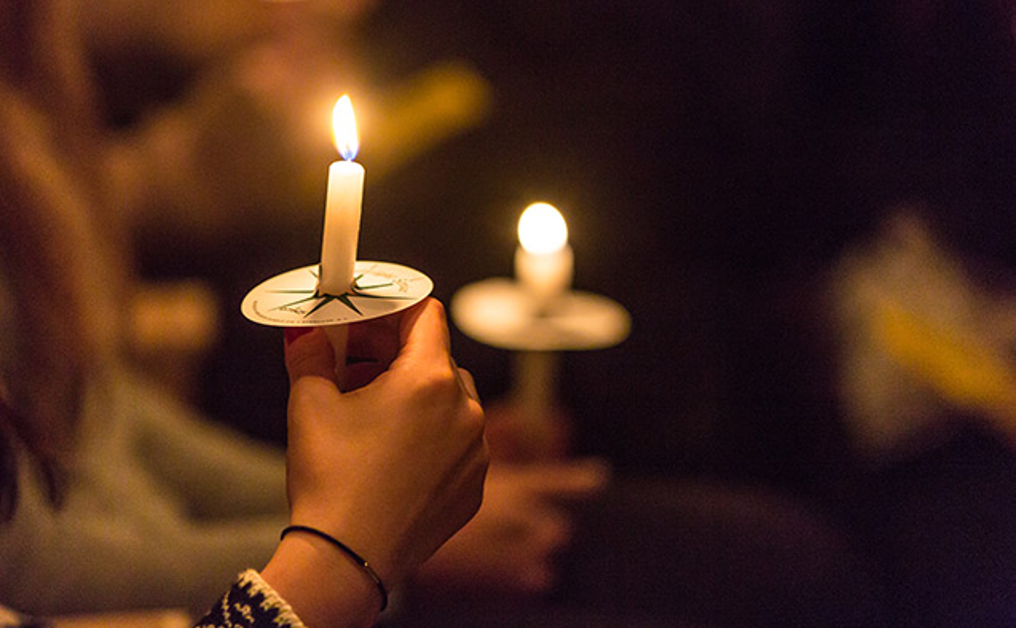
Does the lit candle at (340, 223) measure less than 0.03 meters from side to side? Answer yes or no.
Yes.
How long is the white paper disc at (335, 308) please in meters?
About 0.076 meters.
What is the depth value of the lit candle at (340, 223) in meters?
About 0.484 meters.
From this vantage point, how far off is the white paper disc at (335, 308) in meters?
About 0.484 meters.
